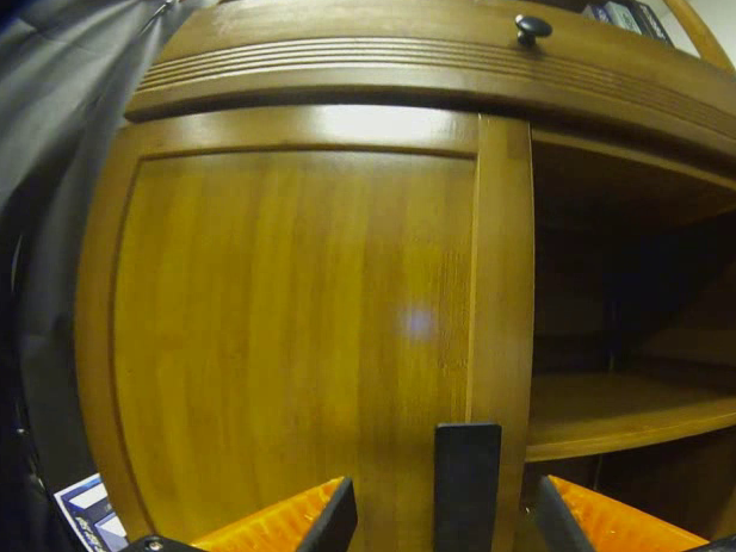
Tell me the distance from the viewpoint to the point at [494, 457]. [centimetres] 14.3cm
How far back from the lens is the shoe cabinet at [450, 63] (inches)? 7.6in
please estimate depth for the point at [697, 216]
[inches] 11.2in
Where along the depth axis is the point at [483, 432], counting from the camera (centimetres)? 14.5cm
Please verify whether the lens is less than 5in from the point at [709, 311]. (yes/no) No
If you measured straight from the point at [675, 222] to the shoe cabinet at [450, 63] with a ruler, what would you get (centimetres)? 33.8cm
